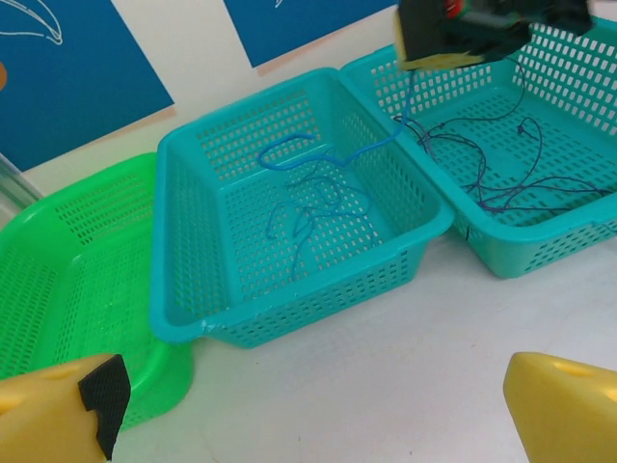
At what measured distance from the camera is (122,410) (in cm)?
9.4

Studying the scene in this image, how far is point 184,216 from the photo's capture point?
1.426ft

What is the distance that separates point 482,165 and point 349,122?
0.539ft

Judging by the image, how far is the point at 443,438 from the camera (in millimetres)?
278

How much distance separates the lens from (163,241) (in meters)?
0.362

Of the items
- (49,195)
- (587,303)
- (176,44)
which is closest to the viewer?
(587,303)

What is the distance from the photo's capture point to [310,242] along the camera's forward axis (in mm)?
445

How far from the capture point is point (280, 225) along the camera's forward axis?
0.484 metres

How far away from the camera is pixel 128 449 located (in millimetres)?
351

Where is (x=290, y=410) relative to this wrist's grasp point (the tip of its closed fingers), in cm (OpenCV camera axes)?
(-1.8, 12.1, 23.4)

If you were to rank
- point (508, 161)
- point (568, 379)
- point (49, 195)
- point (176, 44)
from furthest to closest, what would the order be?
point (49, 195) → point (176, 44) → point (508, 161) → point (568, 379)

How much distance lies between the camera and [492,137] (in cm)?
46.5

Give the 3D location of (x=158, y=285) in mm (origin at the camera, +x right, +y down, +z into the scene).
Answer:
(-129, 46, 323)

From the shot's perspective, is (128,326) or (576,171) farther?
(128,326)

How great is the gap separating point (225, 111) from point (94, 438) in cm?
49.1

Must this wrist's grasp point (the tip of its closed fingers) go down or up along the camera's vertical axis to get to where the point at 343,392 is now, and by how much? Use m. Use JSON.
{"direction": "down", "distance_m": 0.103}

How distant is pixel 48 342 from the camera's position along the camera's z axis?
46.6 cm

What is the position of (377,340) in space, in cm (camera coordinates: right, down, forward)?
(6.2, 9.9, 34.6)

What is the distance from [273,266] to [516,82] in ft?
1.327

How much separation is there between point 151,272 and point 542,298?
0.341 metres

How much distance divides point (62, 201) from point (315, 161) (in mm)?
366

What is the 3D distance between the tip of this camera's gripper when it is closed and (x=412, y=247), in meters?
0.200

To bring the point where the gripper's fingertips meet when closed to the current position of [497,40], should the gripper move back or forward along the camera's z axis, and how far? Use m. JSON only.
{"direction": "forward", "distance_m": 0.109}

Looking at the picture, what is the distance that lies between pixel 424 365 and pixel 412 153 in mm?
180

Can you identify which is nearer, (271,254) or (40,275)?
(271,254)

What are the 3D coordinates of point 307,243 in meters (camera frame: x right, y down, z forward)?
(-0.002, 0.015, 0.446)
